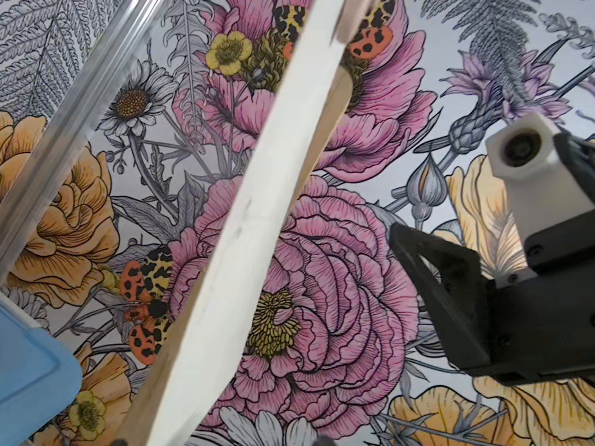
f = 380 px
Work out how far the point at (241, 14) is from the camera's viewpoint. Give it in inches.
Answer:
21.4 inches.
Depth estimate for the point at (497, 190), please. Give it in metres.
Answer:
0.530 metres.
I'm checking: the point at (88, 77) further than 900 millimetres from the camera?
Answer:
No.
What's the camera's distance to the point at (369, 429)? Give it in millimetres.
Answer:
497 millimetres.
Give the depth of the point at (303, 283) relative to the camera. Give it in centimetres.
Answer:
51.2 centimetres.
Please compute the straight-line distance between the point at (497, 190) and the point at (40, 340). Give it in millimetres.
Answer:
545 millimetres.
